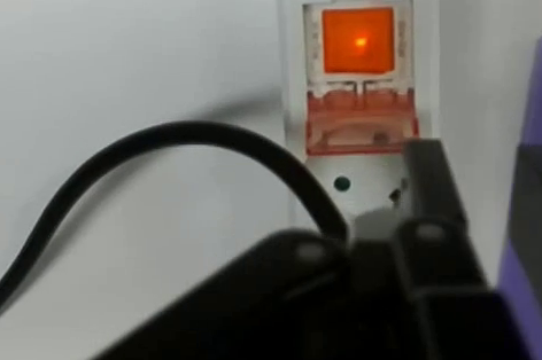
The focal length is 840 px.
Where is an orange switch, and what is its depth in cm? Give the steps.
Pixel: (355, 28)
Opposite edges: (323, 42), (393, 40)
Size in the image = √((393 - 323)² + (42 - 40)²) = 70 px
Real size ≈ 2.1 cm
Distance from the camera = focal length × real size / size in the image = 840 × 2.1 / 70 = 25.2 cm
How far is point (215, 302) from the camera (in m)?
0.108
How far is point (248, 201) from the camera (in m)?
0.310
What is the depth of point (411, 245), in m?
0.124
